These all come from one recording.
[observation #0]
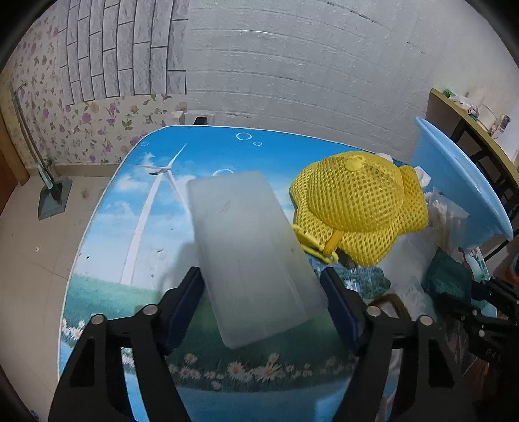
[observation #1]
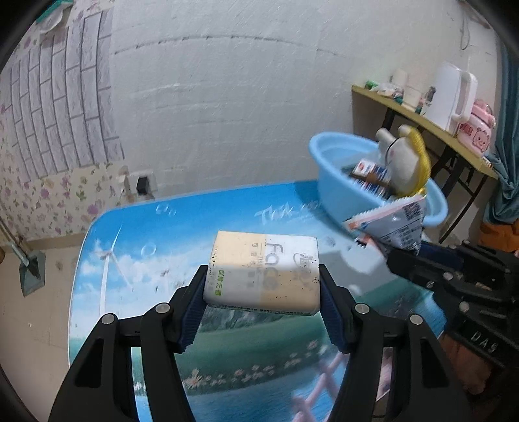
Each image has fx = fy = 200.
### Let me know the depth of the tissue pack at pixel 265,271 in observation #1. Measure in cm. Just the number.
10

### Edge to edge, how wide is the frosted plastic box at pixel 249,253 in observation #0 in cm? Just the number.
6

